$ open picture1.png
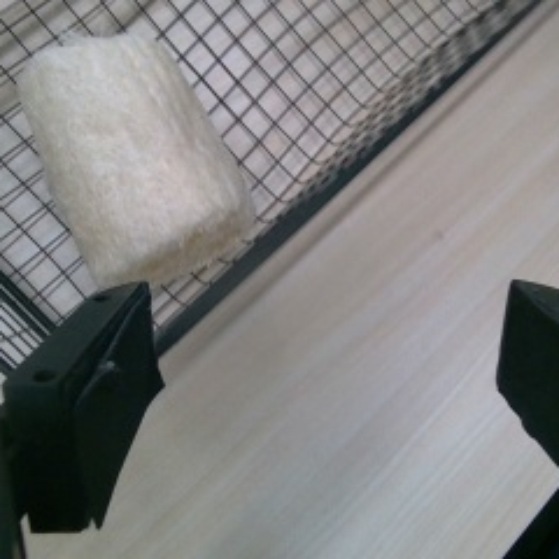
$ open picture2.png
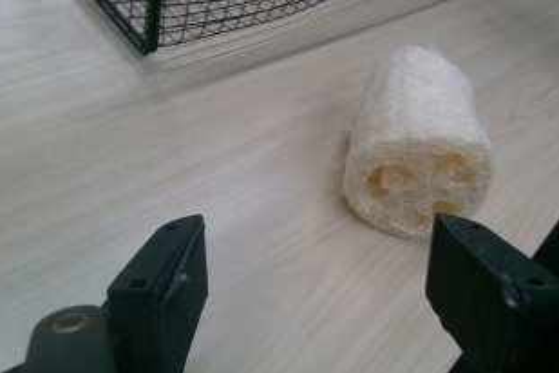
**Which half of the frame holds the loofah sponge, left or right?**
Right.

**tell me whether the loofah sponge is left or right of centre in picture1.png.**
Left.

